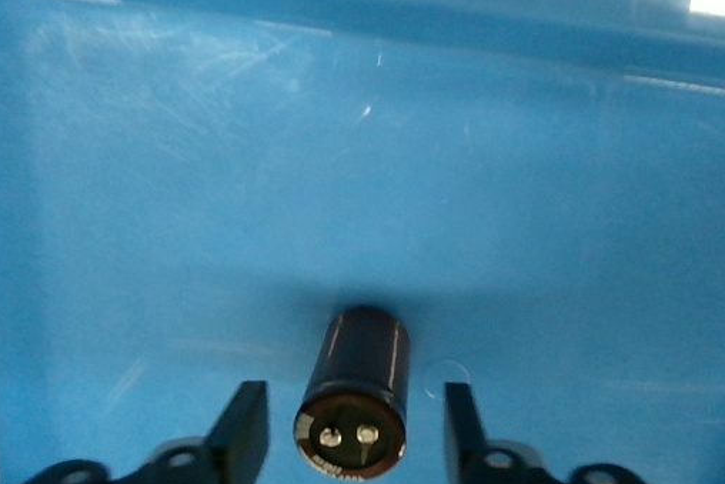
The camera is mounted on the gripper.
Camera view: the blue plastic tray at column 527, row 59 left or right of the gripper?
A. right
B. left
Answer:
A.
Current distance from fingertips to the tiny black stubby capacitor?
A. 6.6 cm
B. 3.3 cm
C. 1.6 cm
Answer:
B.
